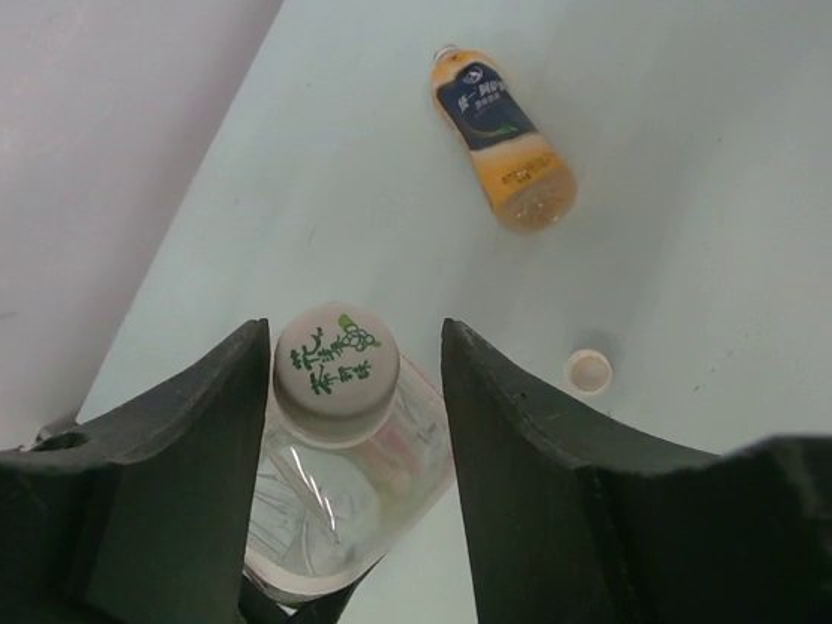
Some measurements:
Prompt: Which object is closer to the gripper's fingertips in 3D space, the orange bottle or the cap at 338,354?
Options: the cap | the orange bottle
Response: the cap

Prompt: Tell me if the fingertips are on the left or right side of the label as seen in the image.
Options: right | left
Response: left

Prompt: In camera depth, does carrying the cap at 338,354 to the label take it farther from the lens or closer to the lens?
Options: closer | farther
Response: farther

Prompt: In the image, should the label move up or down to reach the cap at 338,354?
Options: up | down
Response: down

